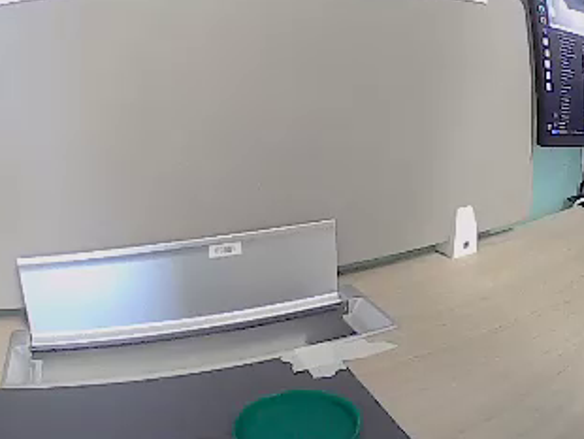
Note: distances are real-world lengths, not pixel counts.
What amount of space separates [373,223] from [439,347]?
0.19m

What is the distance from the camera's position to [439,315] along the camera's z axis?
1.582 ft

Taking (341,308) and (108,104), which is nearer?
(108,104)

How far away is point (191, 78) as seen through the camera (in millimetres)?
464

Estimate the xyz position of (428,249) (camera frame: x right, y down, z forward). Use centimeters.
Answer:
(17.1, 4.0, 63.1)

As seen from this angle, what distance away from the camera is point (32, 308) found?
45.2cm

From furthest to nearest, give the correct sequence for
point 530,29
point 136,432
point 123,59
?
1. point 530,29
2. point 123,59
3. point 136,432

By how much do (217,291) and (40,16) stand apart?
0.31 meters

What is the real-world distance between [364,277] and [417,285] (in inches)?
2.51

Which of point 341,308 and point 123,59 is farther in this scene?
point 341,308

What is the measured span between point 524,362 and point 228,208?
1.084 feet

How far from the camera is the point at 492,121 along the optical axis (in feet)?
1.98

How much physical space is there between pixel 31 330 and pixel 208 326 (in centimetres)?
17.4

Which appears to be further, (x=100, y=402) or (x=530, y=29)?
(x=530, y=29)

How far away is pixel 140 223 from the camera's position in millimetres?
483

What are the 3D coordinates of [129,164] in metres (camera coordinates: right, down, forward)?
(-0.145, -0.048, 0.465)

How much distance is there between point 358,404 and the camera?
0.36 metres

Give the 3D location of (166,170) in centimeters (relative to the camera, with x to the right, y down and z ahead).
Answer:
(-11.3, -4.4, 47.9)

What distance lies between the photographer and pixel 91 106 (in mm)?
439

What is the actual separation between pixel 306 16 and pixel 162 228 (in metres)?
0.25

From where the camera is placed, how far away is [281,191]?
1.718 feet

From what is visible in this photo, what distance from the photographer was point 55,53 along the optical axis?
415 millimetres

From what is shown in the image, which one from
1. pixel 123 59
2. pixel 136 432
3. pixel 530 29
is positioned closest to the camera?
pixel 136 432
